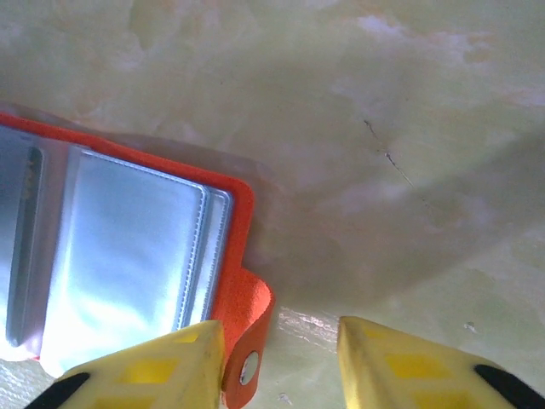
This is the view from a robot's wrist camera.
Point (349,377) is how far from the camera, in inches? Round it. Answer in JSON. -> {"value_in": 3}
Range to point (142,332), in inches? Round it. Answer in JSON. -> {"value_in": 5}
Need depth of point (152,186) from the camera. In inches, please. Round it. Answer in JSON. -> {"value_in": 5}
Checking: how far is point (349,377) from point (261,15), in inches? Round it. Answer in JSON. -> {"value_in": 5}
Work out how far point (261,15) is from the camera's viewpoint. In inches, please. Round it. Answer in JSON. -> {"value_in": 4}
From this vantage point, how far off is point (517,253), in inches? Round it. Answer in JSON. -> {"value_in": 4}
How far from the camera would you say point (187,255) is, in inches? Round it. Answer in JSON. -> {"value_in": 5}
What is the depth value of point (502,331), in inches? Round it. Answer in JSON. -> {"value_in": 4}
